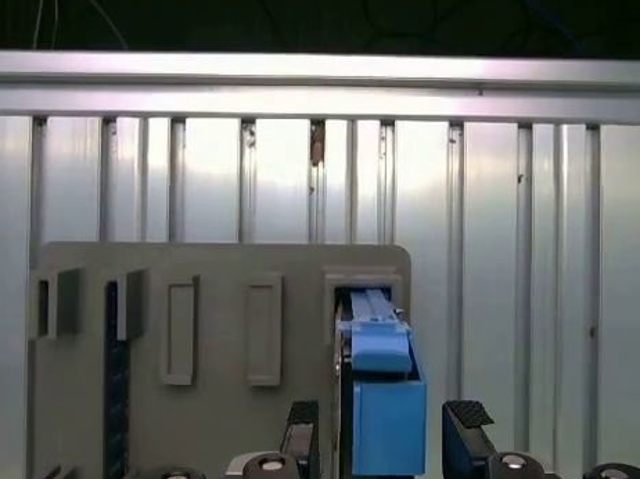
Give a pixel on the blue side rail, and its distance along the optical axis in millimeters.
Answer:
(387, 422), 154 millimeters

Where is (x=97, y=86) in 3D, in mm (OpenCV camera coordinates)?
(-127, -88, 317)

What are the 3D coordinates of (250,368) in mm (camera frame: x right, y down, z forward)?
(-37, 69, 301)

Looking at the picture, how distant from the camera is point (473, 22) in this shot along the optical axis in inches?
43.63

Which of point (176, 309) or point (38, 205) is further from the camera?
point (38, 205)

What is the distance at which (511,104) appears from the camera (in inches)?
12.06

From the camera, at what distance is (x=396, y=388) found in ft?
0.505

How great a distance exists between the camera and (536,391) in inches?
12.21

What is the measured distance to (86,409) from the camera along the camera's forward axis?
0.313 meters

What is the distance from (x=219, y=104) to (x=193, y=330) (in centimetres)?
12.7

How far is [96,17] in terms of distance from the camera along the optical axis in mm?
1142

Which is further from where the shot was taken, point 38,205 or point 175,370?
point 38,205

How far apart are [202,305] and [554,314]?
0.199 meters

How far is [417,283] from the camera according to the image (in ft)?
1.022

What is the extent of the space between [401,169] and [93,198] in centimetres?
17.6

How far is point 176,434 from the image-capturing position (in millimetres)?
310

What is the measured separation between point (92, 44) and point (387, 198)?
1048mm
